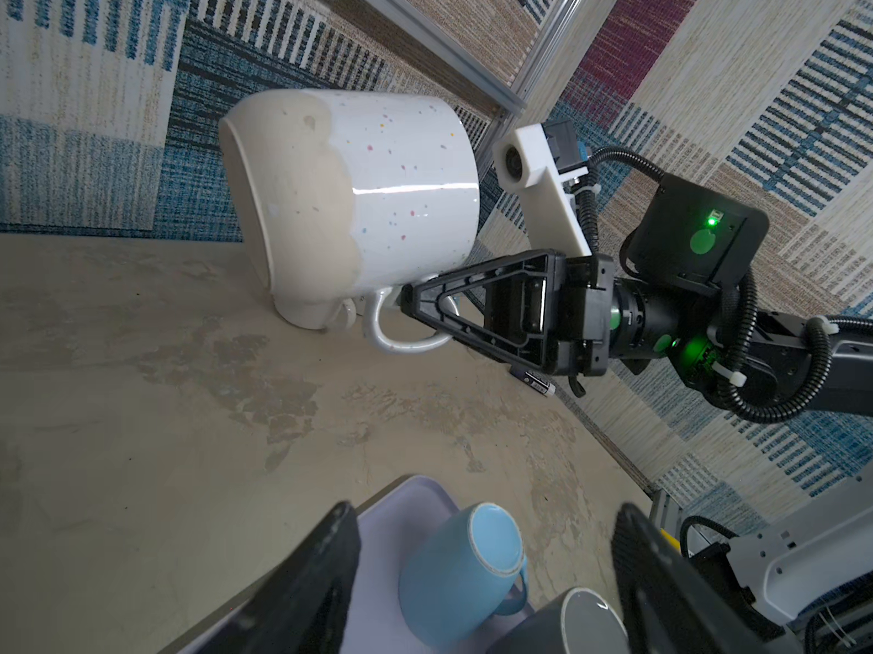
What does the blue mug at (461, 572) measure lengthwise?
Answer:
approximately 12.1 centimetres
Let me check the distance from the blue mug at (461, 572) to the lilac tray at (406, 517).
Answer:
approximately 11.9 centimetres
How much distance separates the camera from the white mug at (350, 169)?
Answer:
approximately 14.5 centimetres
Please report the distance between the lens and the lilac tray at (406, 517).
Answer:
approximately 39.7 centimetres
